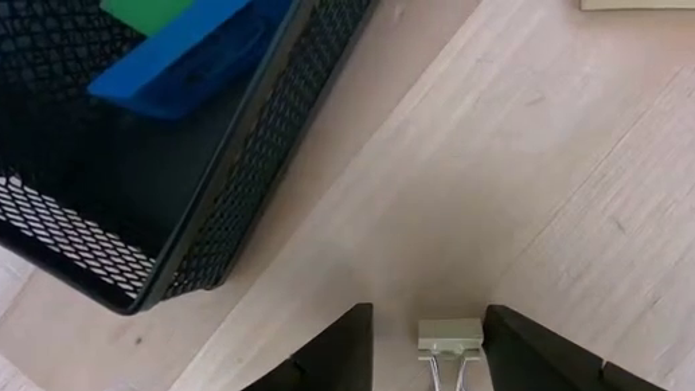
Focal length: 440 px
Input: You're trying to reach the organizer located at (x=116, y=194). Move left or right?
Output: Left.
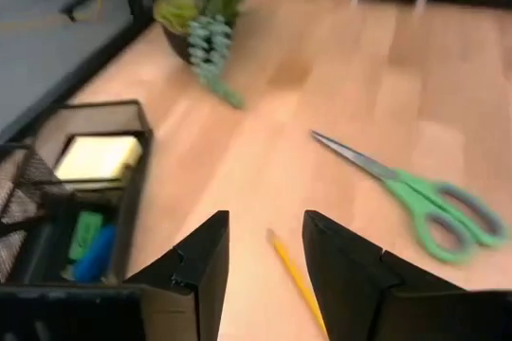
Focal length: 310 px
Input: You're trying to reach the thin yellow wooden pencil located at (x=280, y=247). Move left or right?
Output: Right.
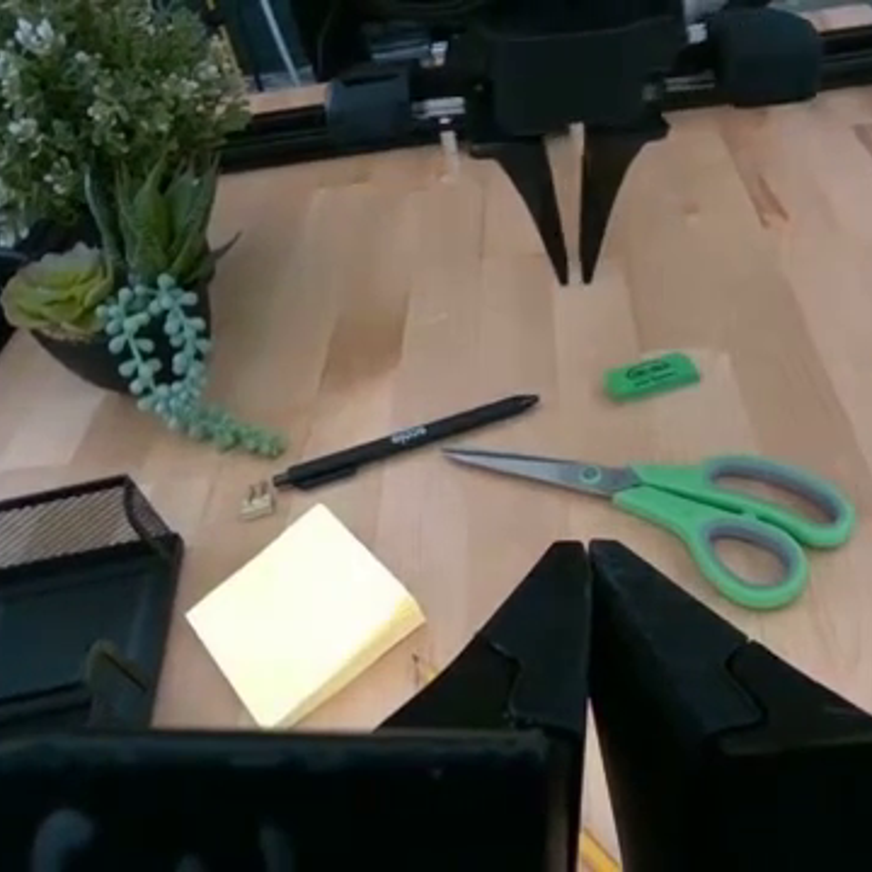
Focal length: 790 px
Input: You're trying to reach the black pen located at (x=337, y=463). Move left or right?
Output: Left.
